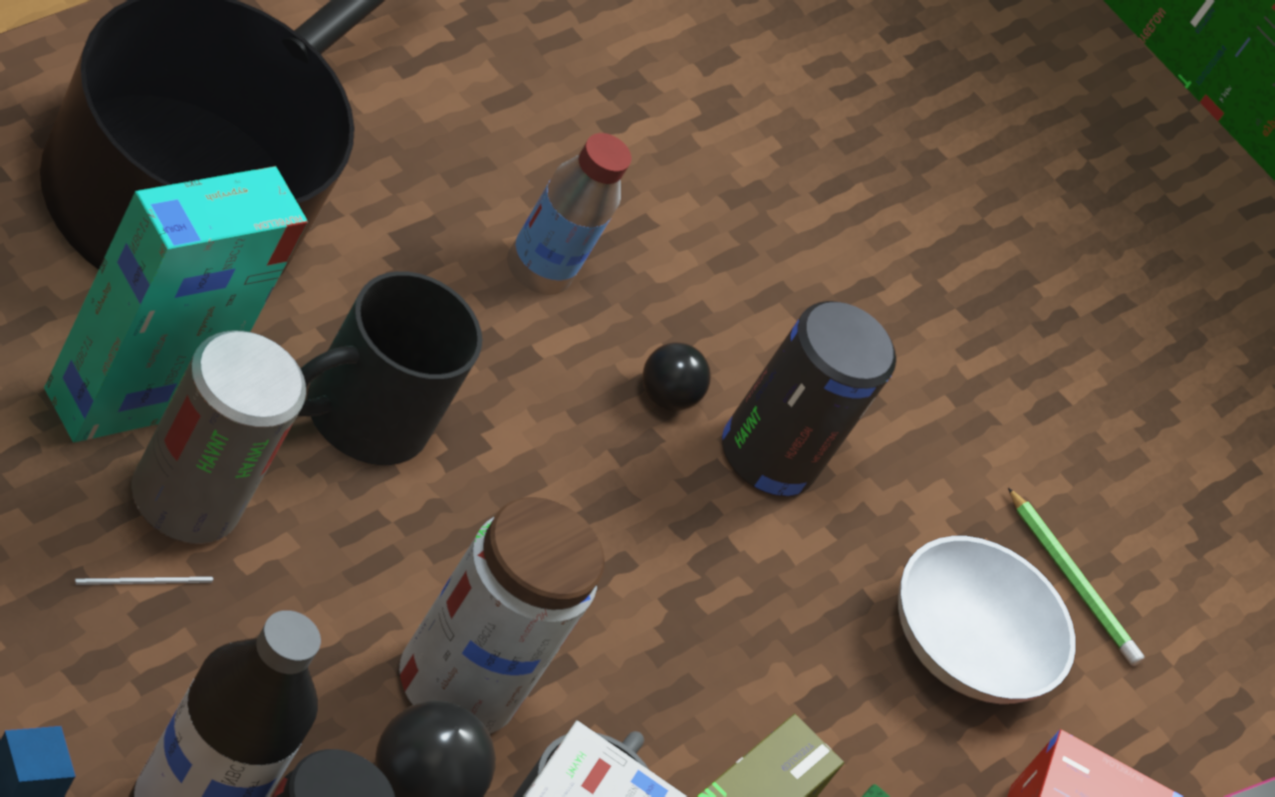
From where this photo was taken, how far away is the surface at (423,722) in metres?
2.11 m or so.
Could you work out the distance between the bottle seen at (239,716) and the box seen at (170,295) in metres?
Roughly 0.27 m.
What is the true 3D distance from the surface at (250,728) to the surface at (656,260) in metres?
0.62 m or so.
Depth of the pot seen at (196,110) minus depth of the bottle seen at (239,716) in metres?
Close to 0.43 m.
